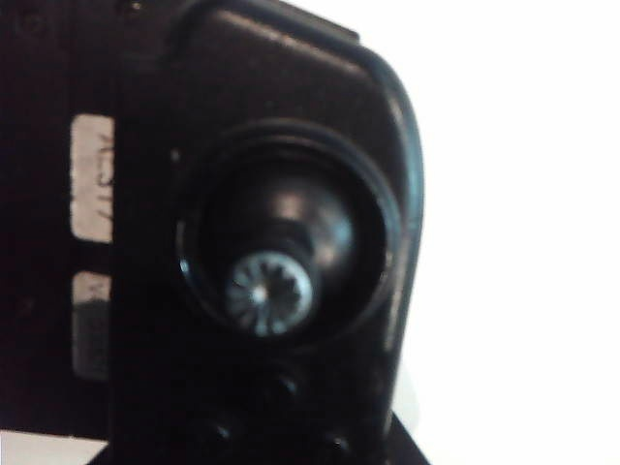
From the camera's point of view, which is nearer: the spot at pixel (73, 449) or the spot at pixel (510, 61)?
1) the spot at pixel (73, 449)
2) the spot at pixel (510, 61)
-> 2) the spot at pixel (510, 61)
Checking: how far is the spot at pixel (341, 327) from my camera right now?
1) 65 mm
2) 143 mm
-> 1) 65 mm
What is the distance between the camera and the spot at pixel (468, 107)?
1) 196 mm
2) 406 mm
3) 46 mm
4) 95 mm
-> 4) 95 mm
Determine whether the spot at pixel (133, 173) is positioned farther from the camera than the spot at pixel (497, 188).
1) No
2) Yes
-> 1) No
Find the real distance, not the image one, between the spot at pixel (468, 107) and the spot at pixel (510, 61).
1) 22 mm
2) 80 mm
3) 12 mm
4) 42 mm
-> 3) 12 mm
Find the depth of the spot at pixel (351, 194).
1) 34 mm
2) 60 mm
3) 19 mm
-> 2) 60 mm
